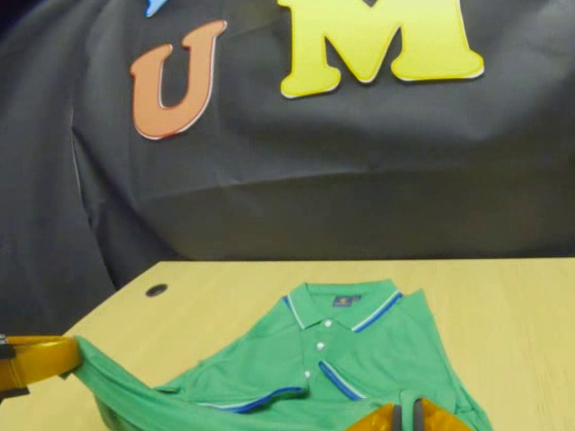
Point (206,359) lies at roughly 0.39 m from the camera.
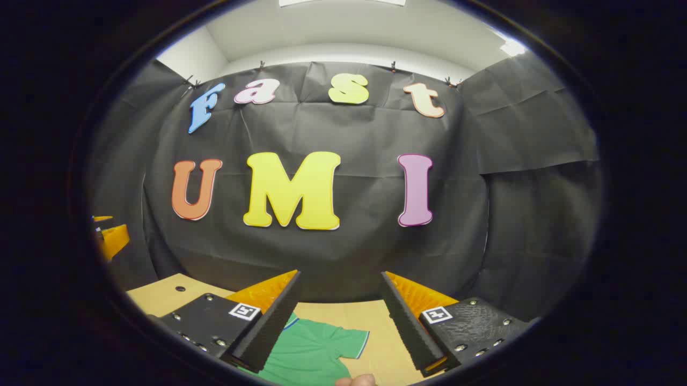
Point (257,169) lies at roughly 0.60 m from the camera.
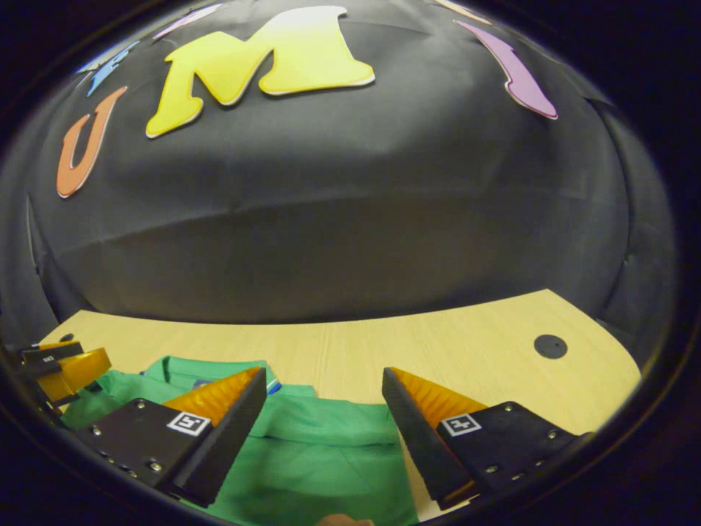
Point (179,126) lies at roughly 0.21 m from the camera.
